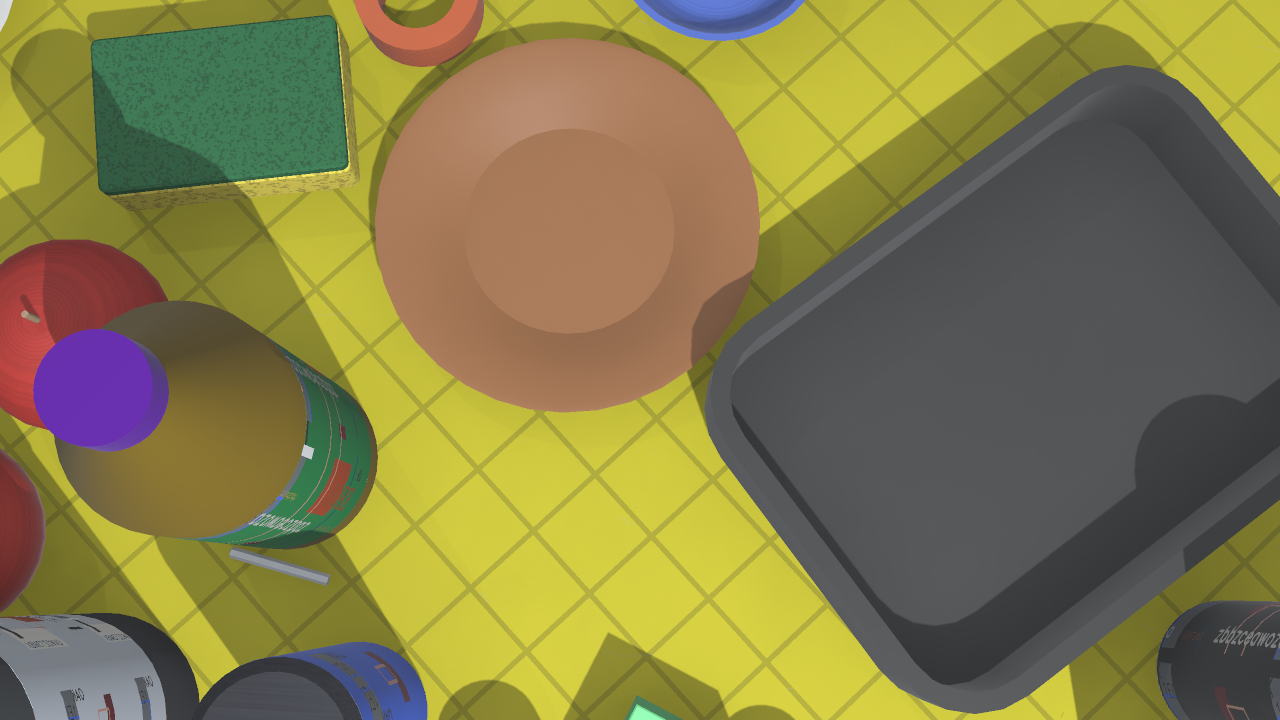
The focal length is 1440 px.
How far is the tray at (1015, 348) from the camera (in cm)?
51.9
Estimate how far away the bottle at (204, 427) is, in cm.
42.2
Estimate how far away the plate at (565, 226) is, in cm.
57.0
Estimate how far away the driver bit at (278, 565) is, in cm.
56.5
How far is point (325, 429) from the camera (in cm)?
47.2
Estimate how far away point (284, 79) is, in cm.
56.0
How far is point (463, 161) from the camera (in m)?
0.577
